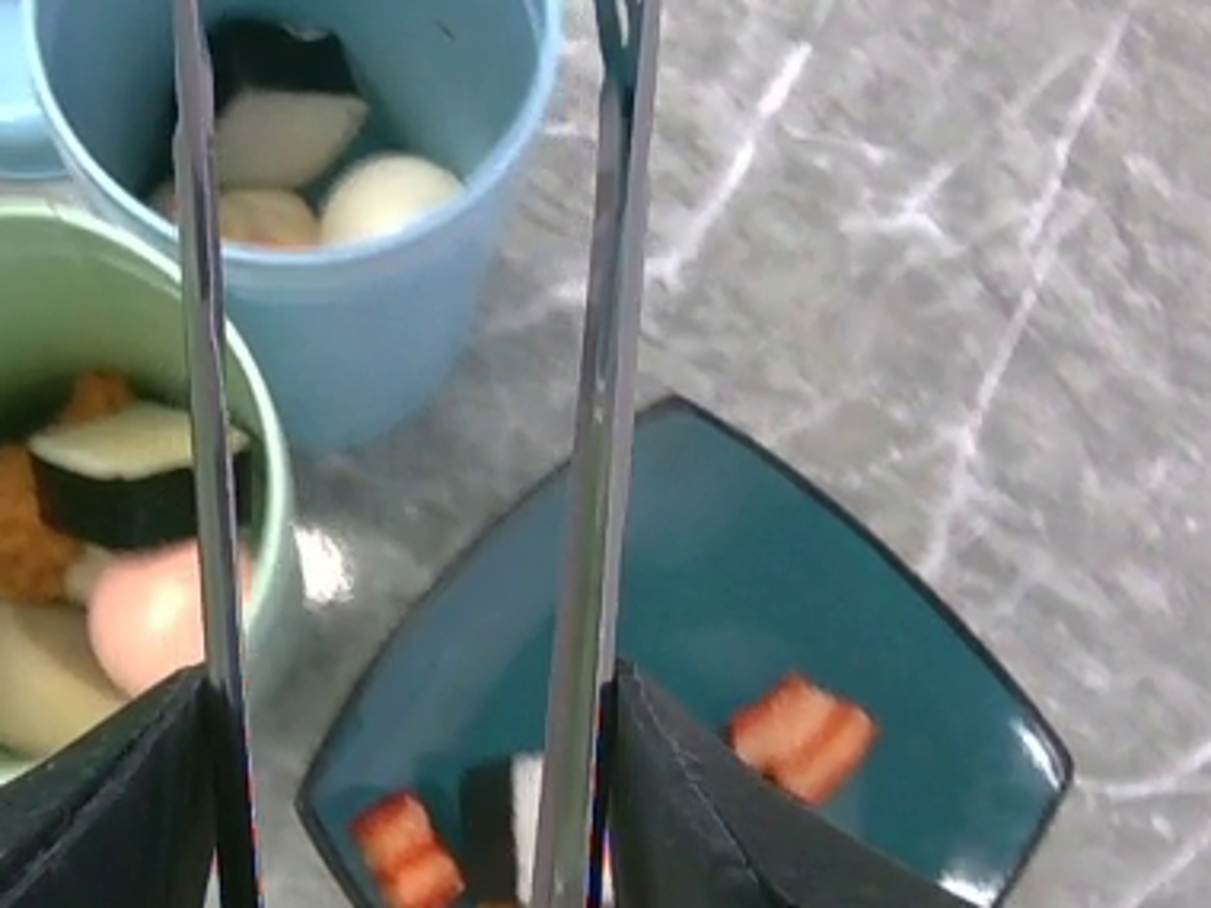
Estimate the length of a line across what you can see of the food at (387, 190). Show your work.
Physical size: about 3.5 cm
Edge pixels: (323, 226), (435, 165)
Size in pixels = sqrt((435 - 323)^2 + (226 - 165)^2) = 128 px
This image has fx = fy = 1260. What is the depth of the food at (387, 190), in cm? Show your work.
Depth = focal length * physical size / size in pixels = 1260 * 3.5 / 128 = 34.5 cm
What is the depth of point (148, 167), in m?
0.33
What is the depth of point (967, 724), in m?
0.37
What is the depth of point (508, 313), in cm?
40.0
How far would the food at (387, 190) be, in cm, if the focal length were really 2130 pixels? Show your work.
Depth = focal length * physical size / size in pixels = 2130 * 3.5 / 128 = 58.2 cm
